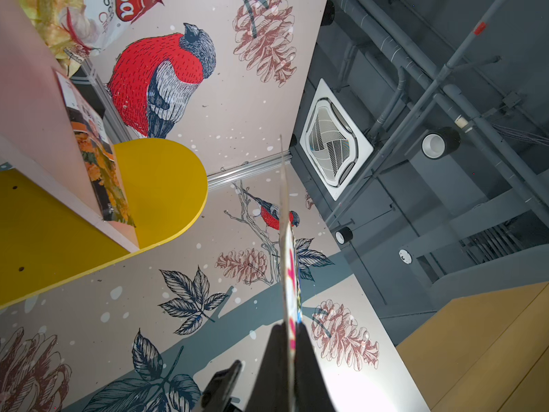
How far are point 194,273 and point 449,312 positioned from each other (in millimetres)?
1786

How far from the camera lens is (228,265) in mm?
782

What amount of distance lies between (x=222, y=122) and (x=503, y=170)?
1.583 m

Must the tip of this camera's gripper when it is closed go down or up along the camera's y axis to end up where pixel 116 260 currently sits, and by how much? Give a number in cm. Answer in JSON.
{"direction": "down", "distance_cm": 2.6}

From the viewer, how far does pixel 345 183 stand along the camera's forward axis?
2.499 m

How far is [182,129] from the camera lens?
0.673 metres

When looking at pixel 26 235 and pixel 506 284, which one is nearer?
pixel 26 235

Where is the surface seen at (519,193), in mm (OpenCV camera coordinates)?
(1409, -69, 1232)

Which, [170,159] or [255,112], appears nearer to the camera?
[170,159]

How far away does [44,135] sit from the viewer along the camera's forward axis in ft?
0.670

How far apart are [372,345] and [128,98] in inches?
36.90

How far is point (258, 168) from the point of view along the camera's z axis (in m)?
0.941

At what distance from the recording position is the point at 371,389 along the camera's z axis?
2.253 feet

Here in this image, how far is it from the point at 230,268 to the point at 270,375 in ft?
2.424

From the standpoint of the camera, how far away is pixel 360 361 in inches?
28.09

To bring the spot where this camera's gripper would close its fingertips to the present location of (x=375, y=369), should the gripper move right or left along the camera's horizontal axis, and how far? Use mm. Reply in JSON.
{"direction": "right", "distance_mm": 309}

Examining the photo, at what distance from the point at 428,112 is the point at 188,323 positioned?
1896 millimetres

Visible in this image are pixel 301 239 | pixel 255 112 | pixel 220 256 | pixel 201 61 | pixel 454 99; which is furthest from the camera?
pixel 454 99

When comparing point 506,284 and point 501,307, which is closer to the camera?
point 501,307

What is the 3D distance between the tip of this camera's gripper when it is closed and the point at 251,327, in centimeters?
69.3

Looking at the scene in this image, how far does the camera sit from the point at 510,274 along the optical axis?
1.344m

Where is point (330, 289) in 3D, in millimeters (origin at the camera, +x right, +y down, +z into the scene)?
(195, 268, 791)

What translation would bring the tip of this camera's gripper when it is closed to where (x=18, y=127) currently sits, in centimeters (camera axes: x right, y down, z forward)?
(-18.5, -10.0, 7.7)

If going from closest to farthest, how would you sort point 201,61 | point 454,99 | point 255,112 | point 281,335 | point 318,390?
point 318,390 < point 281,335 < point 201,61 < point 255,112 < point 454,99

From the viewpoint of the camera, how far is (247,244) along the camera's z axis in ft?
2.686

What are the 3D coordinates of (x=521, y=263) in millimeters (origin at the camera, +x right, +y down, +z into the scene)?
(1467, 319, 1279)

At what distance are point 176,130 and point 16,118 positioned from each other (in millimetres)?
522
